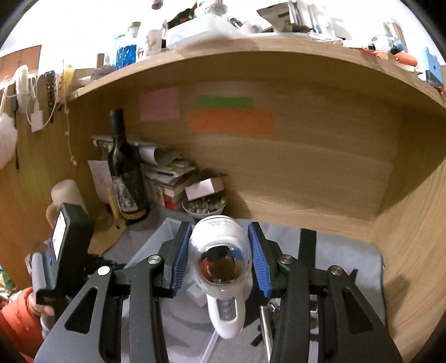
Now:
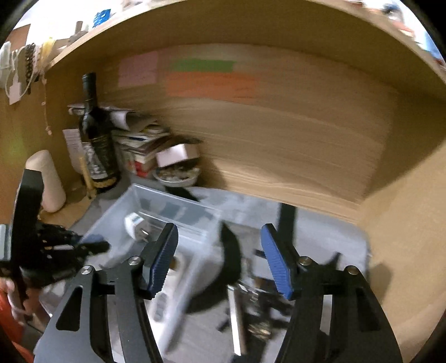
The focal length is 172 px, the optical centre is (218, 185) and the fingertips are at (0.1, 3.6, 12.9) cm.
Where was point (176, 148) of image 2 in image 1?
[203, 182]
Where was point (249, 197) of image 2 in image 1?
[272, 225]
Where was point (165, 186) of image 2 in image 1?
[194, 218]
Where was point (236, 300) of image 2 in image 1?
[266, 318]
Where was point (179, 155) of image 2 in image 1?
[206, 189]
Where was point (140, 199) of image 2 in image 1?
[172, 231]
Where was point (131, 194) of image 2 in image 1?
[165, 227]
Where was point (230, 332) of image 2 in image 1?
[262, 345]
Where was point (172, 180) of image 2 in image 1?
[201, 212]
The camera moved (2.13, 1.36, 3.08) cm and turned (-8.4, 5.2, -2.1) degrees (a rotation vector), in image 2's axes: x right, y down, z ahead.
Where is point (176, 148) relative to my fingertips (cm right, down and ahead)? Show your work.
Same point in image 1: (203, 182)
Lens distortion: too large to triangulate
Depth ≈ 34.8 cm
Right of the camera ≈ -8.9 cm
Down from the camera ≈ -7.7 cm
From the fingertips = (right, down, depth) − fingertips = (-8.9, -7.7, 34.8) − (0.1, 3.6, 12.9) = (-9.0, -11.3, 21.9) cm
Would the fingertips close on that exact spot? no
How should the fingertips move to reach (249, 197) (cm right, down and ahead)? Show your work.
Same point in image 1: (272, 225)
Lens distortion: small
Corrected for the turn = (272, 225) rotated by (8.4, -5.2, 2.1) degrees = (253, 200)
Parallax in x = 253 − 249 = 4 px, too small to triangulate
Depth ≈ 38.0 cm
Right of the camera ≈ 6.8 cm
Down from the camera ≈ 2.8 cm
From the fingertips = (right, down, depth) − fingertips = (6.8, 2.8, 38.0) − (0.1, 3.6, 12.9) = (6.7, -0.8, 25.1) cm
Would the fingertips close on that exact spot? no
